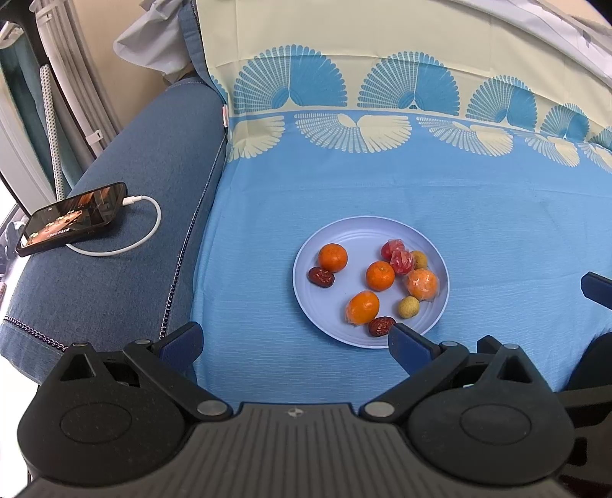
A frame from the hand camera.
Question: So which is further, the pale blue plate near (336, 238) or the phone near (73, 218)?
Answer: The pale blue plate

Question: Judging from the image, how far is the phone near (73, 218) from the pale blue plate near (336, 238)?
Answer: 34.8 cm

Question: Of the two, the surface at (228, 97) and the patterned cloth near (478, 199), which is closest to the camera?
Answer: The patterned cloth near (478, 199)

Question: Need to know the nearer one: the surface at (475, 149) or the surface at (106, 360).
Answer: The surface at (106, 360)

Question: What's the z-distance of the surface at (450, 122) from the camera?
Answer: 60.1 cm

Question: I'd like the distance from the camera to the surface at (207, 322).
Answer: 33.9 cm

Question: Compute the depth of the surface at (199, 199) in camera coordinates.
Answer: 45.4 cm

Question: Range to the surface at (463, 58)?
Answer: 49.5 cm

